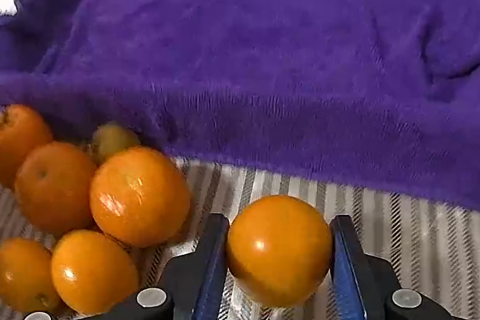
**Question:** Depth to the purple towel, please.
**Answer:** 223 millimetres.

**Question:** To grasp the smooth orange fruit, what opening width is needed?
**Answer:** 30 millimetres.

